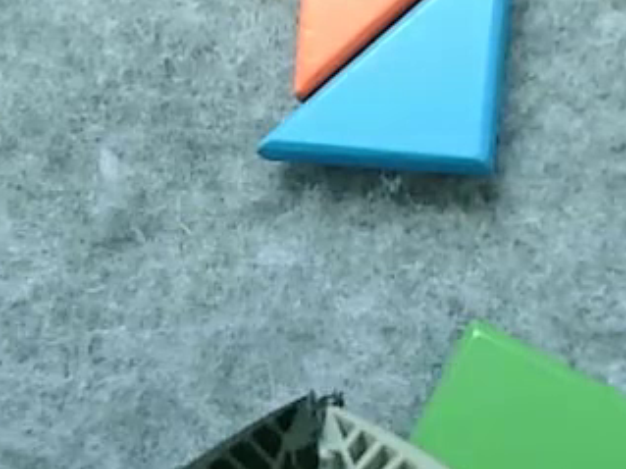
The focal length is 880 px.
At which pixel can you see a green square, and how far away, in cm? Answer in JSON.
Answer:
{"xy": [566, 456], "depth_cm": 11.6}

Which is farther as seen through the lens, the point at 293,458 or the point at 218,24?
the point at 218,24

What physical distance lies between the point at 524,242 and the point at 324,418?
39 mm

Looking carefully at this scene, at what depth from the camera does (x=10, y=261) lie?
0.477ft

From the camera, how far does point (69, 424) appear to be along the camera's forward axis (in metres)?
0.140

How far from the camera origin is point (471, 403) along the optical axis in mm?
120

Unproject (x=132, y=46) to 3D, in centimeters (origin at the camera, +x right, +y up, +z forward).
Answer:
(-2.9, 3.0, 14.5)

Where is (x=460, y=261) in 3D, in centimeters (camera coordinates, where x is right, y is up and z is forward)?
(2.2, -0.4, 13.1)

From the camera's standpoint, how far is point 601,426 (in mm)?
115

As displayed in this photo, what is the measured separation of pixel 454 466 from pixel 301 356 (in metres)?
0.029

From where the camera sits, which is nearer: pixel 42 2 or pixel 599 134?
pixel 599 134

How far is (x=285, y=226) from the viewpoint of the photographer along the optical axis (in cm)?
13.7

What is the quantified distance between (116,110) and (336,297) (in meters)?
0.047

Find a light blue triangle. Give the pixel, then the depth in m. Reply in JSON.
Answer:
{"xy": [418, 89], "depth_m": 0.126}

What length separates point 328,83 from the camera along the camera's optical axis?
0.130 meters

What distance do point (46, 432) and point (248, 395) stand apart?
3.4cm

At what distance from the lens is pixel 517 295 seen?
0.128m

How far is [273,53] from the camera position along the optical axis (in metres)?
0.140
